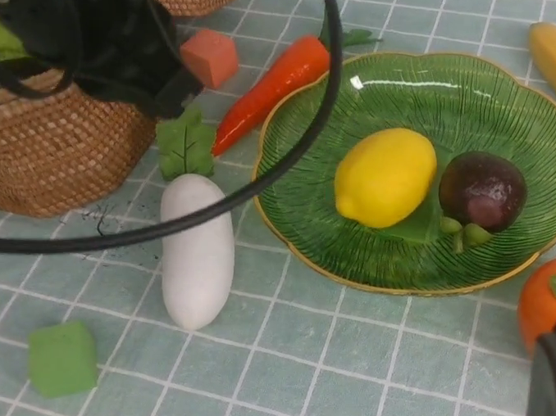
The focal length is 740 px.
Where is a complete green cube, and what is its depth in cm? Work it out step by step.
Location: (62, 348)
Opposite edges: (55, 325), (69, 394)
Size in pixels = √((69 − 55)² + (394 − 325)²) = 70 px
Actual size ≈ 4.7 cm
Depth = focal length × actual size ÷ size in pixels = 740 × 4.7 ÷ 70 = 49.7 cm
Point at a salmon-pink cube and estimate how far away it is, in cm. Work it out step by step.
Location: (208, 49)
Opposite edges: (194, 35), (229, 77)
Size in pixels = √((229 − 194)² + (77 − 35)²) = 55 px
Actual size ≈ 4.9 cm
Depth = focal length × actual size ÷ size in pixels = 740 × 4.9 ÷ 55 = 65.9 cm
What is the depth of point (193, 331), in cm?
53.4
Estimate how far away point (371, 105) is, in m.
0.641
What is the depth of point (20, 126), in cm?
51.8
